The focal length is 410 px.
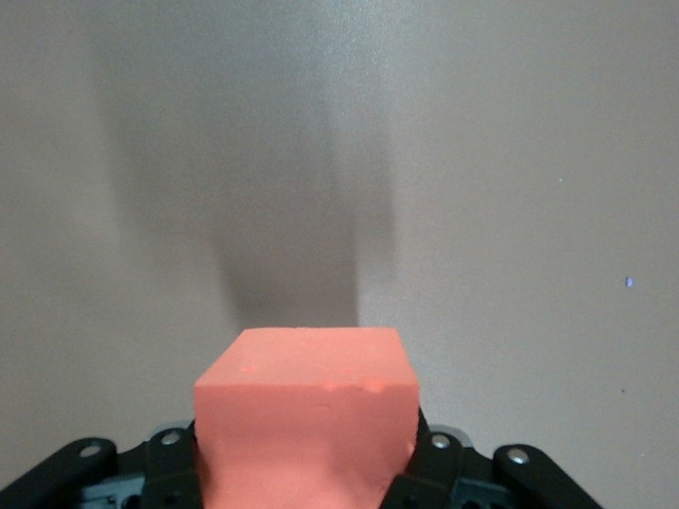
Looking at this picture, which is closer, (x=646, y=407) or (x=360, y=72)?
(x=360, y=72)

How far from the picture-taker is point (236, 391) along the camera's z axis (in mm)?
110

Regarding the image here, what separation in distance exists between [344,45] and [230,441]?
19.3 cm

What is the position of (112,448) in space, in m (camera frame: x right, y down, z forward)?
(-0.061, 0.050, 0.108)

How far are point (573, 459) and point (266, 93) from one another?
27.7 centimetres

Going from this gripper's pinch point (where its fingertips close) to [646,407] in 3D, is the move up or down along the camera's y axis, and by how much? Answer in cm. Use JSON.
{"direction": "down", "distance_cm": 2.7}

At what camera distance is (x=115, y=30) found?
208 millimetres

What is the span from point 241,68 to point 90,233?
119mm

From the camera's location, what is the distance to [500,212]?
227mm

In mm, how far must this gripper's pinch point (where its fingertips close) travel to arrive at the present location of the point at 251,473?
55

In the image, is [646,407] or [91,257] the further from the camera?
[646,407]

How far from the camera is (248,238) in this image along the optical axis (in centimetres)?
22.3

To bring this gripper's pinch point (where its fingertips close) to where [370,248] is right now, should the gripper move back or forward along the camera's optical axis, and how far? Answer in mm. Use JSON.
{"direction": "forward", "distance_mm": 62}

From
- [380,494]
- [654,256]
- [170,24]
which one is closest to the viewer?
[380,494]

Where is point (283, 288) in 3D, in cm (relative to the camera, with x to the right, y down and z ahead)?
(-3.3, 1.7, 22.7)

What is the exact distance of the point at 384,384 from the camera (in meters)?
0.11

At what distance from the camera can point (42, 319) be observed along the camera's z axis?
224mm

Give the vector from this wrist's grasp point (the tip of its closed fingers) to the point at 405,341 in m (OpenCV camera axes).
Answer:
(0.046, -0.015, 0.070)

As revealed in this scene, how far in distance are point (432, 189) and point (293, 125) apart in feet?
0.27

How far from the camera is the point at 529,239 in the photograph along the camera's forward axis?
22.9 cm

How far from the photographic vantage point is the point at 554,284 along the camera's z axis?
23.3cm

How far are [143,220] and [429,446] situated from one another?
184 millimetres

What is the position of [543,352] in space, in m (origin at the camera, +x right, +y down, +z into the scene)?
(0.117, 0.054, 0.238)

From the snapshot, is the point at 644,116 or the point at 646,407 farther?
the point at 646,407

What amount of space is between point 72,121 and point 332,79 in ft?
0.45

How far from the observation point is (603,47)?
0.22 meters

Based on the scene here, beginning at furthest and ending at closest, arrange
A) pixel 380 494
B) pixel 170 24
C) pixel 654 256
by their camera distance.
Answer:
pixel 654 256 > pixel 170 24 > pixel 380 494
